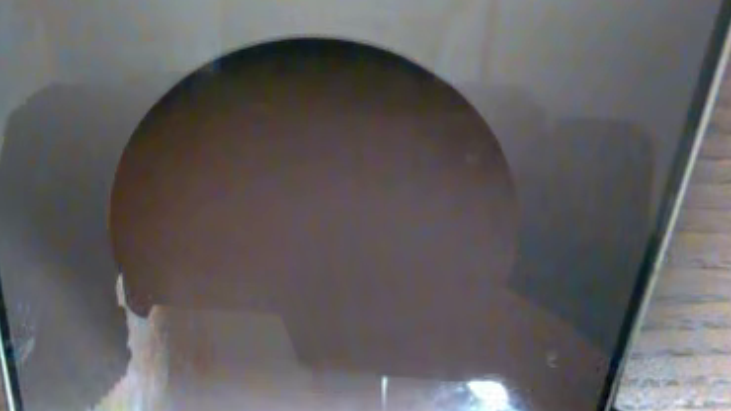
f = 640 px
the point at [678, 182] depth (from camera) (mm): 83
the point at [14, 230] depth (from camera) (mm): 75
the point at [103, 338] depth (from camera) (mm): 82
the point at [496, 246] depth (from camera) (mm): 82
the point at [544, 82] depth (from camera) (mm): 74
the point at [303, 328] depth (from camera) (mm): 84
